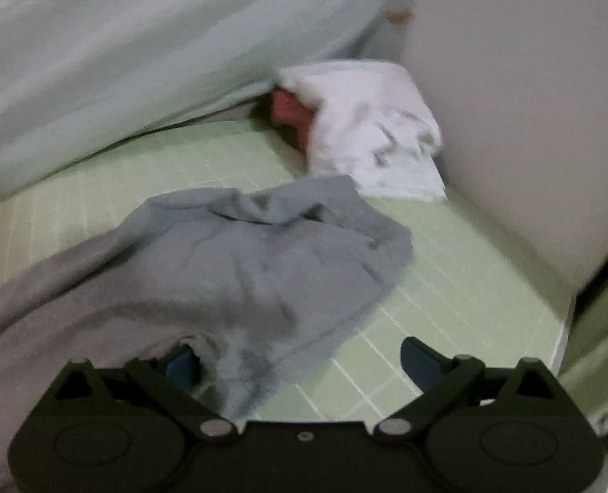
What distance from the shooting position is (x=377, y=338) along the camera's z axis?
25.8cm

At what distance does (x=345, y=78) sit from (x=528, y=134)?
334mm

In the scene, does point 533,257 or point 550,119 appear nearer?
point 550,119

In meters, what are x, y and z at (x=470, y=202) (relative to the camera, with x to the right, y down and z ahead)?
(0.315, -0.089, 0.518)

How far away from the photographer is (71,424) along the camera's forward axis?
0.140 ft

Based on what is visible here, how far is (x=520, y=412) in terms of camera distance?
0.05m

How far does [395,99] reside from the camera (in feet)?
1.55

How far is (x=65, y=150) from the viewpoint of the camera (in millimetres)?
338

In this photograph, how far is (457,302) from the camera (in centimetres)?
31.0

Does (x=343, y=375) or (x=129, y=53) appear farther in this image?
(x=129, y=53)

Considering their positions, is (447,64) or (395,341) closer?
(395,341)

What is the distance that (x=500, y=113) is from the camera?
414mm

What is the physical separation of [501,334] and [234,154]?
454 mm

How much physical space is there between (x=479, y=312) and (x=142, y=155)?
1.711 feet

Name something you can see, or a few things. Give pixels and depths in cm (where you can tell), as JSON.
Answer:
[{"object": "white garment", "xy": [375, 132], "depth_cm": 37.9}, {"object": "plain wall", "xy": [527, 124], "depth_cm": 37.9}, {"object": "grey garment", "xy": [236, 267]}]

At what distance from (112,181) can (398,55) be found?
575mm

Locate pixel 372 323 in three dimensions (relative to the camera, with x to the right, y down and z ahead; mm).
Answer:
(62, 70, 269)

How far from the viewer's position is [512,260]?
0.40 metres
